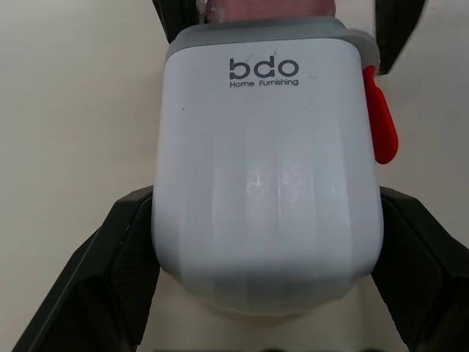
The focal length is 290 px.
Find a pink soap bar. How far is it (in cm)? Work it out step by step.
Location: (223, 11)
Opposite edges: (207, 11), (334, 11)
Apparent size = 334 - 207 = 127 px
True size ≈ 4.3 cm
Distance from the camera = focal length · true size / apparent size = 290 · 4.3 / 127 = 9.8 cm
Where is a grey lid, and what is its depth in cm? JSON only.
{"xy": [310, 27], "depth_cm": 7.9}
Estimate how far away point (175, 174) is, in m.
0.072
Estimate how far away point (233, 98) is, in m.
0.076
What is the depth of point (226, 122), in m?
0.074
